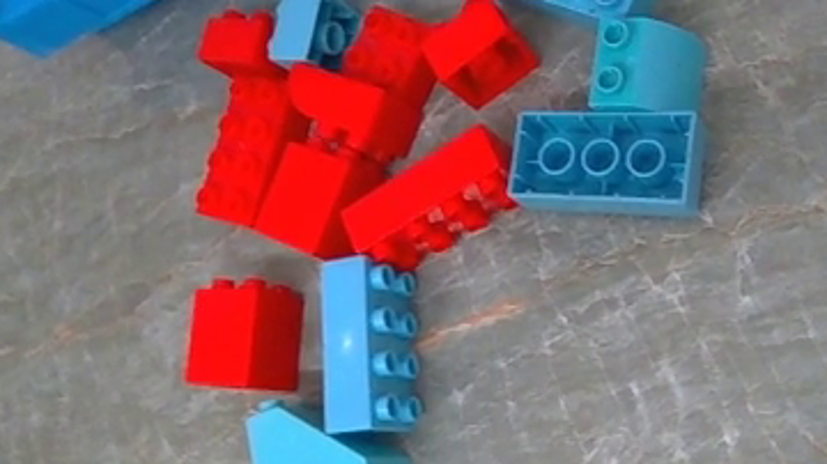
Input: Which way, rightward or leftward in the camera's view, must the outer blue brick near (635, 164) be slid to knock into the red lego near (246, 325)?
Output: Leftward.
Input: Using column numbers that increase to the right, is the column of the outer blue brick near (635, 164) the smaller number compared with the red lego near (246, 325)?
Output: No.
